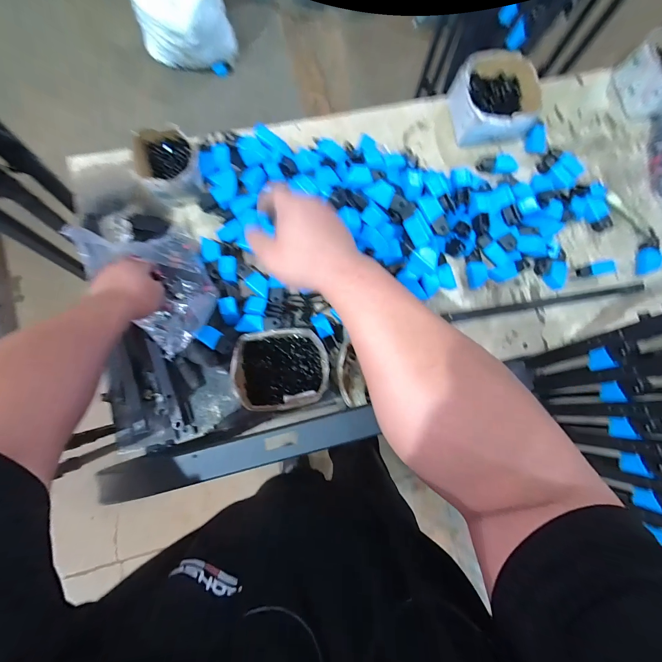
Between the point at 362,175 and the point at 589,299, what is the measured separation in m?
0.573

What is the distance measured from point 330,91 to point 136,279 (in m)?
1.826

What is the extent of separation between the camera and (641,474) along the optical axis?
0.512 m

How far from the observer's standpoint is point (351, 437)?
28.4cm

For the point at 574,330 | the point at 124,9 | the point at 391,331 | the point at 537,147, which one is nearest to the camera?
the point at 391,331

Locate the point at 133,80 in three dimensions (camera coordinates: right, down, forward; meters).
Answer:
(-1.010, -1.281, 1.545)

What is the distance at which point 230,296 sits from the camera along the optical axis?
1.912ft

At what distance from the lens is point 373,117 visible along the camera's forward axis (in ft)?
2.230

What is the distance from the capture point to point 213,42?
146.8 cm

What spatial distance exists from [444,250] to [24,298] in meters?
1.650

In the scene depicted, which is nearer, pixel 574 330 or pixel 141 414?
pixel 141 414

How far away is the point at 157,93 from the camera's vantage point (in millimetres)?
1579

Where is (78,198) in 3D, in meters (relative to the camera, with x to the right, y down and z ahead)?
(-0.520, -0.272, 0.621)

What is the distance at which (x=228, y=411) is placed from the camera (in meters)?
0.591

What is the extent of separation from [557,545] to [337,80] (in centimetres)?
215.0

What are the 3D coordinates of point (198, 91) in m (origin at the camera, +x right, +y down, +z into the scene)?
(-0.708, -1.279, 1.616)

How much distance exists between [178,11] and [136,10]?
0.186 meters

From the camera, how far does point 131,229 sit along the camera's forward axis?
1.993 feet

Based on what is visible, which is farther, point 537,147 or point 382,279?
point 537,147

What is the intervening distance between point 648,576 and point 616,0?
1615 mm

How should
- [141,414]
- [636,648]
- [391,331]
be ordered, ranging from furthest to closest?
[141,414] → [391,331] → [636,648]

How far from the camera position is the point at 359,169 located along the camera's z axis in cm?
57.1

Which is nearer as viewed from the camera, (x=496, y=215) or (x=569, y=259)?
(x=496, y=215)
